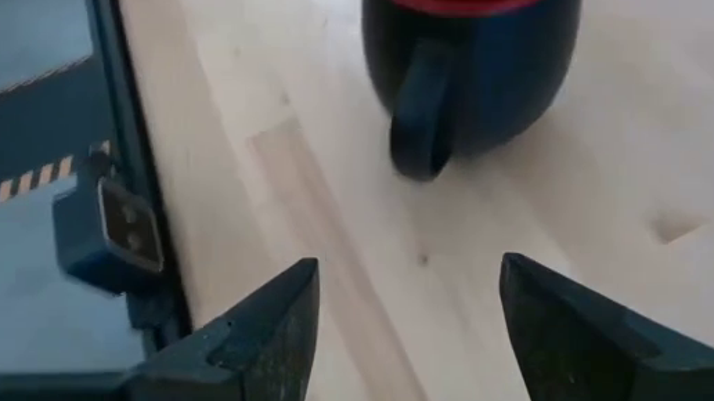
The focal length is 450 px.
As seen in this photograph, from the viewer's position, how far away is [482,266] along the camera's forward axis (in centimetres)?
23.1

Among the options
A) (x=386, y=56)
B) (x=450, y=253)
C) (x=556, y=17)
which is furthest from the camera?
(x=450, y=253)

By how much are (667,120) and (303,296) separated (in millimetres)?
260

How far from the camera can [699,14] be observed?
0.282 meters

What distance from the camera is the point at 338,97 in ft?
0.984

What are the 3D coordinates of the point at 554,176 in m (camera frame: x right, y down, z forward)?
(0.110, -0.013, 0.248)

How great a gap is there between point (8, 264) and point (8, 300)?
0.025 metres

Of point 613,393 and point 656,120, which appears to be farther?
point 656,120

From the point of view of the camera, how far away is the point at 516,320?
0.096m

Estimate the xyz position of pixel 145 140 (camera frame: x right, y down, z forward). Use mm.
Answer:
(-145, -41, 313)

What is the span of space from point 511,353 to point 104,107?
0.314m

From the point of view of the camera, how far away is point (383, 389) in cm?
21.2

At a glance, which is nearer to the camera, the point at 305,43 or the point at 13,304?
the point at 13,304

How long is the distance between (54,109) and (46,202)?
82 millimetres

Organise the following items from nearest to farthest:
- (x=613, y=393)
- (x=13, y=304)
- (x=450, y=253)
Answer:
(x=613, y=393) → (x=450, y=253) → (x=13, y=304)

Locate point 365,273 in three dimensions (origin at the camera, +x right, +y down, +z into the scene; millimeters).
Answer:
(5, 39, 241)

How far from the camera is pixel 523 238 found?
0.770ft

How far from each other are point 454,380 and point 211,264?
0.146 m

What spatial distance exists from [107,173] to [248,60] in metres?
0.128

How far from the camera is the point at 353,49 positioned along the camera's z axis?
1.042 ft

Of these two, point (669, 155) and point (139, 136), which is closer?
point (669, 155)

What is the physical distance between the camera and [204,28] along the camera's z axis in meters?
0.355

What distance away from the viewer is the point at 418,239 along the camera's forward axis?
244 millimetres
